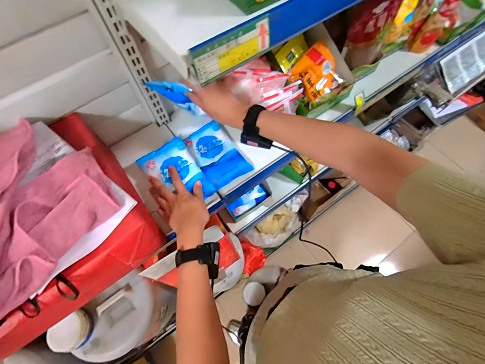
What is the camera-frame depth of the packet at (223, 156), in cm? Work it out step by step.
Opposite edges: (196, 130), (234, 179)
Actual size across the line of sight ≈ 15.5 cm
Apparent size = sqrt((234 - 196)^2 + (179 - 130)^2) = 62 px
Focal length ≈ 250 px
Depth = focal length * actual size / apparent size = 250 * 15.5 / 62 = 62.5 cm
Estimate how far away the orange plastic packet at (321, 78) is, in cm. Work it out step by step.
Opposite edges: (303, 54), (336, 96)
Actual size across the line of sight ≈ 13.4 cm
Apparent size = sqrt((336 - 303)^2 + (96 - 54)^2) = 53 px
Depth = focal length * actual size / apparent size = 250 * 13.4 / 53 = 63.2 cm
